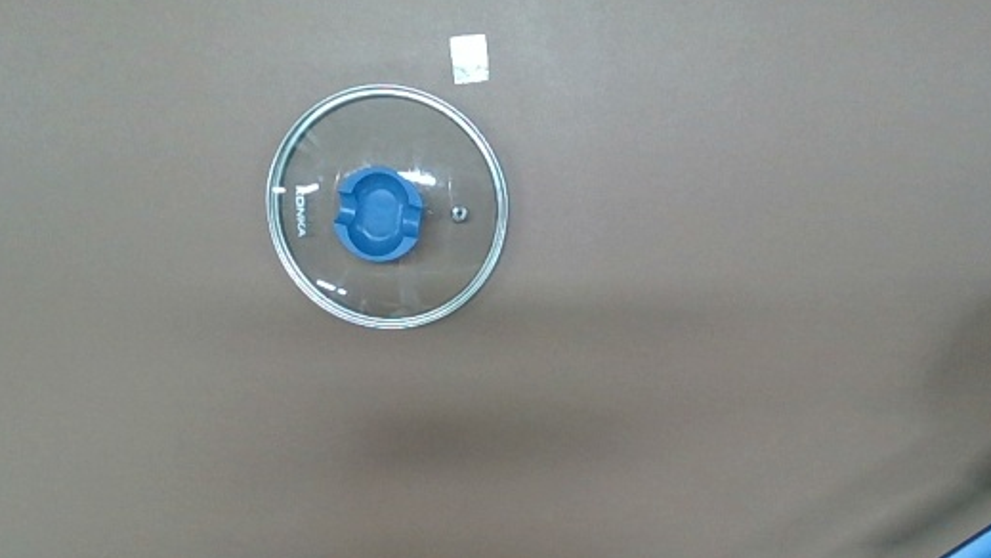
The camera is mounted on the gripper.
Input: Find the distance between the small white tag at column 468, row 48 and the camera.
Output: 0.505 m
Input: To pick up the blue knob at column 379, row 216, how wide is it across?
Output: 0.056 m
